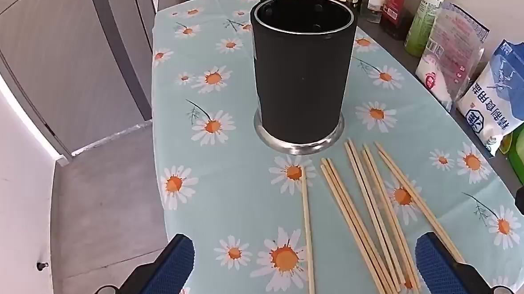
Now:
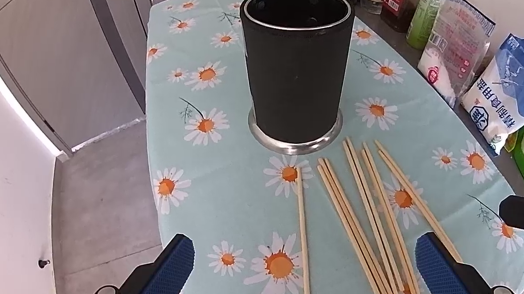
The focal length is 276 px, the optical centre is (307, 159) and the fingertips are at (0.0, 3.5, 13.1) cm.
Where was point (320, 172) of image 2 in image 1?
[323, 171]
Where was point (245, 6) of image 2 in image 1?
[255, 11]
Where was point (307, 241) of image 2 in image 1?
[311, 236]
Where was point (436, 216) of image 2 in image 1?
[435, 213]
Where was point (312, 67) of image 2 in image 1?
[317, 70]
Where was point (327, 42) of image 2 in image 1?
[332, 47]
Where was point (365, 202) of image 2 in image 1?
[367, 199]
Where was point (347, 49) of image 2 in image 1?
[350, 55]
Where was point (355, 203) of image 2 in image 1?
[357, 201]
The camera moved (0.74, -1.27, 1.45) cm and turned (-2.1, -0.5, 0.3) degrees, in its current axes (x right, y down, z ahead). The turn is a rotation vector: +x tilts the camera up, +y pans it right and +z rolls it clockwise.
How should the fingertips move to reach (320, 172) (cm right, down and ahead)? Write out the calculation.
In image 1: (323, 171)
Lens distortion: small
Corrected for the turn = (323, 171) rotated by (2.1, 0.5, -0.3) degrees = (325, 161)
Disparity in y = 161 - 172 = -11 px
Pixels from centre = 161 - 159 = 2 px
Depth = (focal length * move down - pixels from centre * move ahead) / disparity = (276 * (-1.27) - 2 * 1.45) / (-11) = (-350.52 - 2.9) / (-11) = -353.42 / (-11) = 32.1 cm
Right of the camera = (x - centre x) * depth / focal length = (320 - 307) * 32.1 / 276 = 1.5 cm
Down from the camera = (y - centre y) * depth / focal length = (172 - 159) * 32.1 / 276 = 1.5 cm
Offset = (right, down, depth) - fingertips = (1.5, 1.5, 32.1) - (0.0, 3.5, 13.1) = (1.5, -2.0, 19.0) cm
Between the fingers? no
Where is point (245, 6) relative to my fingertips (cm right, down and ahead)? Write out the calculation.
In image 1: (255, 11)
Lens distortion: too large to triangulate
Depth by eye ≈ 22.3 cm
Right of the camera ≈ -5.8 cm
Down from the camera ≈ -14.3 cm
Offset = (right, down, depth) - fingertips = (-5.8, -14.3, 22.3) - (0.0, 3.5, 13.1) = (-5.8, -17.8, 9.2) cm
Between the fingers? no
